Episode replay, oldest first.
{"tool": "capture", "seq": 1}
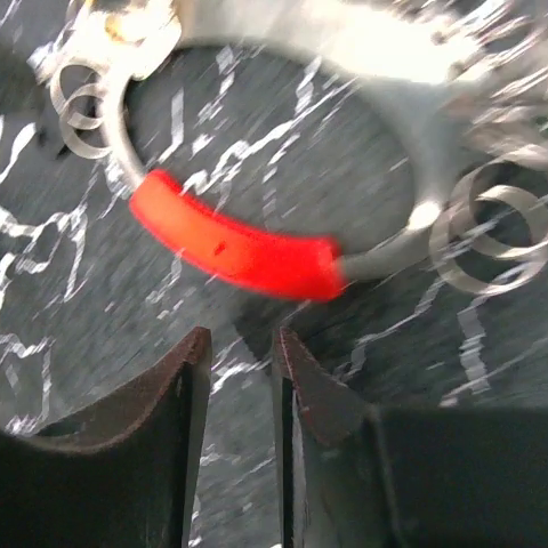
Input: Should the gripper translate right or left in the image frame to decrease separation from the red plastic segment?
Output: Right
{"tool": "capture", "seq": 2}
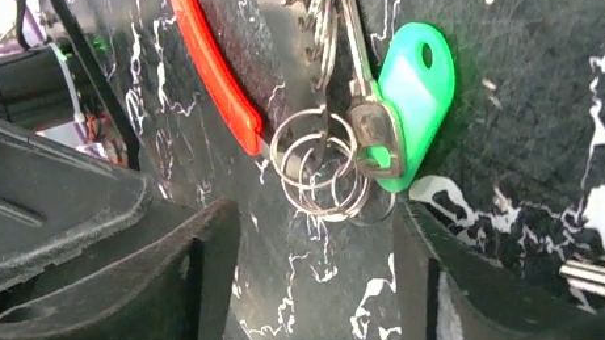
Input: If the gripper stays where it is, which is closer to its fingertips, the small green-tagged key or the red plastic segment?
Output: The small green-tagged key
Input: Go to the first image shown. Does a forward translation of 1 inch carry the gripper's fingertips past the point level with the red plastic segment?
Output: Yes
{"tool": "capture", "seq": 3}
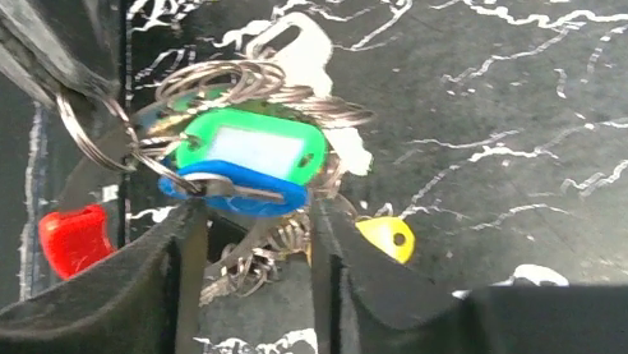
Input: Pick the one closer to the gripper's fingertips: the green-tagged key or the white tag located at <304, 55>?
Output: The green-tagged key
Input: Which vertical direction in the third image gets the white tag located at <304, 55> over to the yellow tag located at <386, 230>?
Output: Down
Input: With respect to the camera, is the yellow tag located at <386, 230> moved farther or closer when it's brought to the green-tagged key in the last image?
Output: Closer
